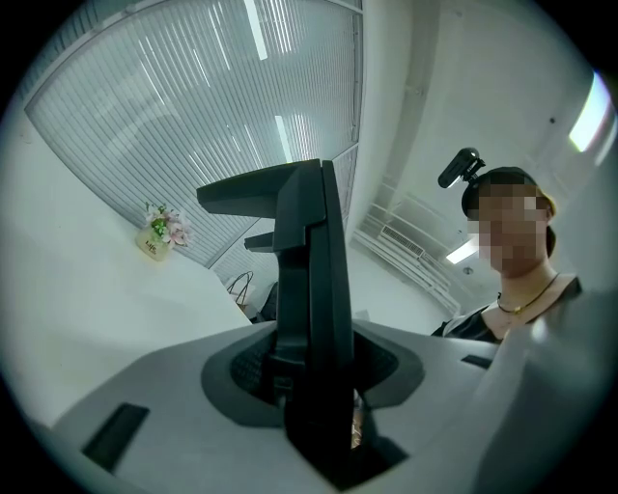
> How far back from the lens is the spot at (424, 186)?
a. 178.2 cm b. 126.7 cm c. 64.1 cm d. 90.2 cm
a
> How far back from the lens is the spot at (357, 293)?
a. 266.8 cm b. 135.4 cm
a
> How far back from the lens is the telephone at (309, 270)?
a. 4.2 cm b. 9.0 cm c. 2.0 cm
b
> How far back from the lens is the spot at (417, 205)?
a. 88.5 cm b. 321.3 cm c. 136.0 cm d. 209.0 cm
d
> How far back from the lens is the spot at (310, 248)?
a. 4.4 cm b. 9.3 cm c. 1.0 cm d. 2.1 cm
b
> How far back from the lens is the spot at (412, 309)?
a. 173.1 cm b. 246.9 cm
b
